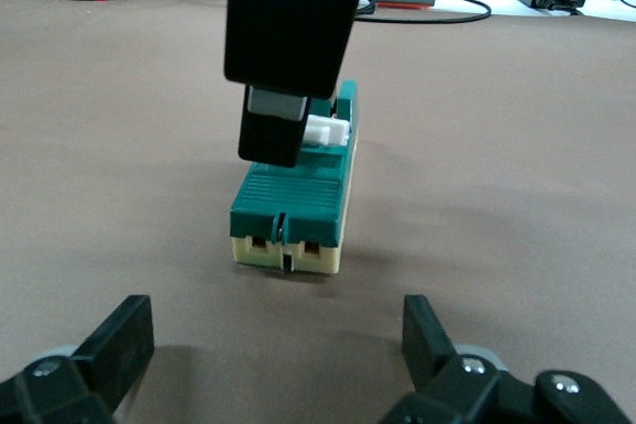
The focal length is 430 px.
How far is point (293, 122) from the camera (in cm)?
14.3
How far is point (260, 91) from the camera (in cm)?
13.7
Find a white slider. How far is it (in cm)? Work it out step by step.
Pixel: (324, 131)
Edge pixels: (324, 146), (329, 118)
Span in pixels = √((329 - 324)² + (146 - 118)²) = 28 px
Actual span ≈ 1.2 cm
Distance from the camera = focal length · actual span / span in pixels = 430 · 1.2 / 28 = 18.4 cm
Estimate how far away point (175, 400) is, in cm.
12.9
